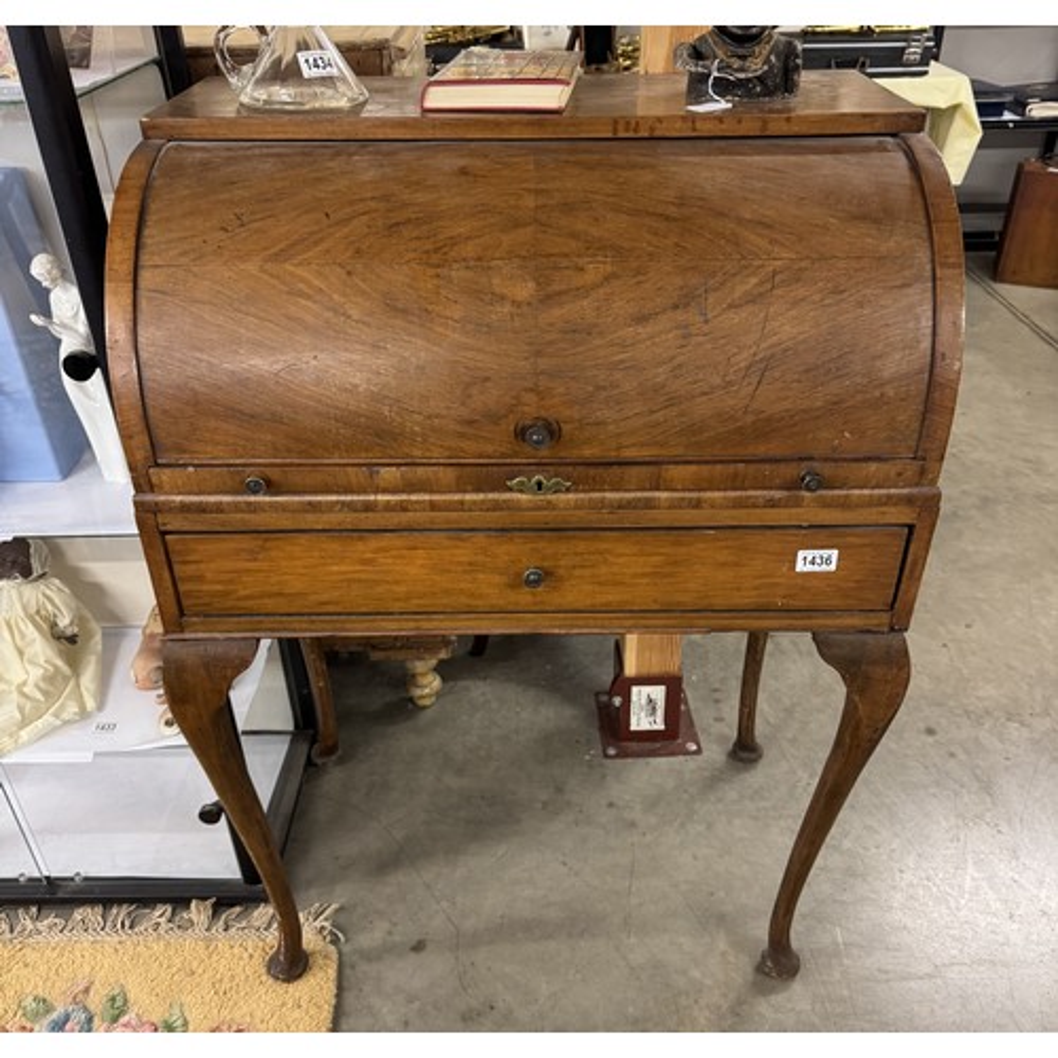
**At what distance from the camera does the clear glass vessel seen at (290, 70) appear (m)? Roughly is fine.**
About 1.45m from the camera.

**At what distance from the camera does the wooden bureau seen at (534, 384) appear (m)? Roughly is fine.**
About 1.36m from the camera.

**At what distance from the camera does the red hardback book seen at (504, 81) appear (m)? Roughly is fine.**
About 1.44m from the camera.

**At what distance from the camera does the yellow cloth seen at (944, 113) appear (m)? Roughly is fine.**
About 3.42m from the camera.

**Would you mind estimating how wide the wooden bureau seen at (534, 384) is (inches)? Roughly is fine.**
About 29in across.

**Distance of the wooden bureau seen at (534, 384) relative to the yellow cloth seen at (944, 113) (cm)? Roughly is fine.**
Straight line: 239cm.

